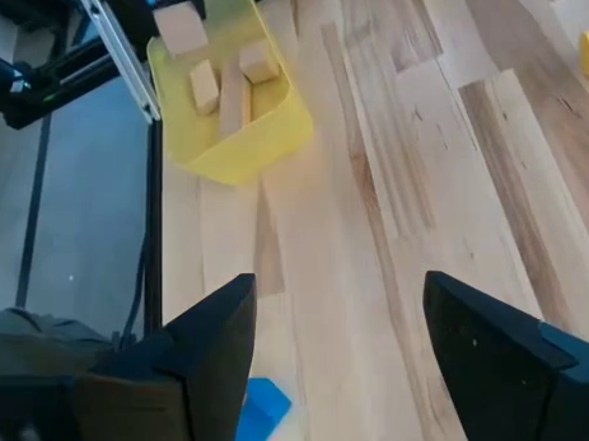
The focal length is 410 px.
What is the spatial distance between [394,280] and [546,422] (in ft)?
0.85

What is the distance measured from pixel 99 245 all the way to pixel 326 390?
65.05 inches

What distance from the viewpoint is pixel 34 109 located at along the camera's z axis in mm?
629

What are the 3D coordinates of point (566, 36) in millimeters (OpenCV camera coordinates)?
(216, -147, 320)

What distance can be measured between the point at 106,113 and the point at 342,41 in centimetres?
194.5

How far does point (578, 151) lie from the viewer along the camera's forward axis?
288 mm

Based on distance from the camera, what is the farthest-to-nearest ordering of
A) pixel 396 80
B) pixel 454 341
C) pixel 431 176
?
pixel 396 80 > pixel 431 176 > pixel 454 341

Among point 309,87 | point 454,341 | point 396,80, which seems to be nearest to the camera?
point 454,341

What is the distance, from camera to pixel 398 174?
34.3 cm

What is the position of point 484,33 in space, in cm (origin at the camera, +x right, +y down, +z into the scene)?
(16.5, -16.2, 35.2)

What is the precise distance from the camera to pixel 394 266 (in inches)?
12.56

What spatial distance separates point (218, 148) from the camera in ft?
1.16

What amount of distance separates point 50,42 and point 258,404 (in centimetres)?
321.0

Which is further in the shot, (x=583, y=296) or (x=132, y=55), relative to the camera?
(x=132, y=55)

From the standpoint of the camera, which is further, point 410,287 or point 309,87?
point 309,87

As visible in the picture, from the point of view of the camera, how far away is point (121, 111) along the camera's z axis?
2.01m

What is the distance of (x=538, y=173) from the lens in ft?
0.97

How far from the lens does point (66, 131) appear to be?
2168 millimetres

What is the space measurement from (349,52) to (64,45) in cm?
288.6

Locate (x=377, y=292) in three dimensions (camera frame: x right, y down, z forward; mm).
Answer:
(64, 56, 318)

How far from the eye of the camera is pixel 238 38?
0.45 meters

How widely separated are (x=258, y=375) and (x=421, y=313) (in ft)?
0.46

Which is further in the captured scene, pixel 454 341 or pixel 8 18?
pixel 8 18
